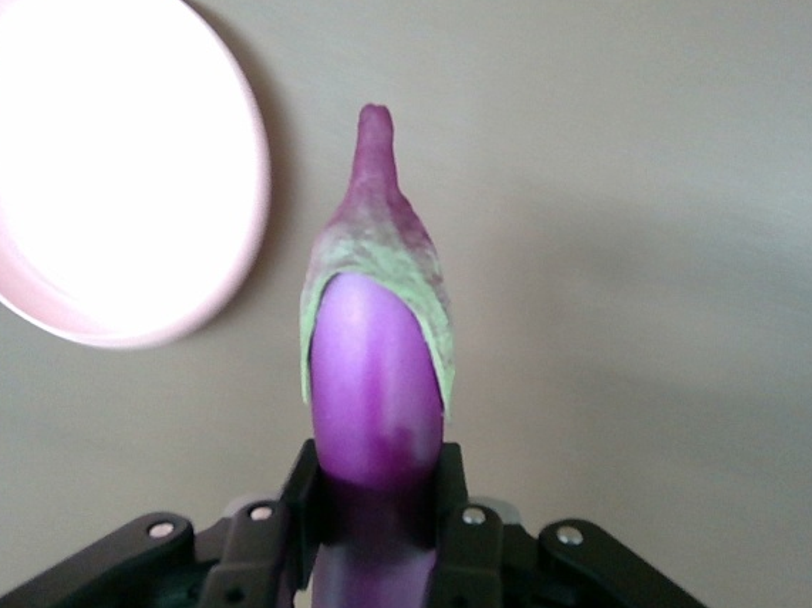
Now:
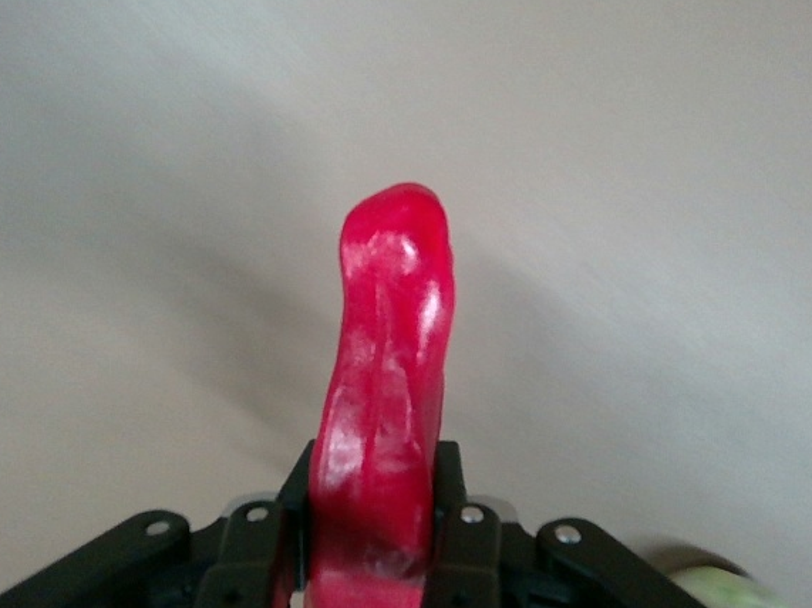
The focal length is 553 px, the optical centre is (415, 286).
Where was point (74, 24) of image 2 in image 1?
[463, 210]
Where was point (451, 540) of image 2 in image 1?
on the gripper
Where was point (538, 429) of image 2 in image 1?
out of view
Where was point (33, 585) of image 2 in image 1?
on the gripper
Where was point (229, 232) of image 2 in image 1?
[629, 333]
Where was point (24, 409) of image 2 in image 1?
hidden
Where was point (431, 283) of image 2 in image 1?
moved
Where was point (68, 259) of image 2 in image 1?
[500, 393]
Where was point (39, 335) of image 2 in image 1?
[491, 459]
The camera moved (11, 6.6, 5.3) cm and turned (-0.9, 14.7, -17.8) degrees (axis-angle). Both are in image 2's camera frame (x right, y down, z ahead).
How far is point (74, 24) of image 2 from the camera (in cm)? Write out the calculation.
Same point in image 1: (463, 210)
Lens distortion: small
Corrected for the turn = (463, 210) rotated by (0.9, -14.7, 17.8) degrees = (345, 197)
Shift in x = 345 − 74 = 271 px
Pixels from centre = 345 − 415 = -70 px
Depth = (focal length × move right − pixels from centre × move ahead) / shift = (553 × 11 − (-70) × 5.3) / 271 = (6083 − (-371)) / 271 = 6454 / 271 = 23.8 cm
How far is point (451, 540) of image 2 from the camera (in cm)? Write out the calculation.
Same point in image 1: it moves with the camera, so can't triangulate
Depth ≈ 10.7 cm
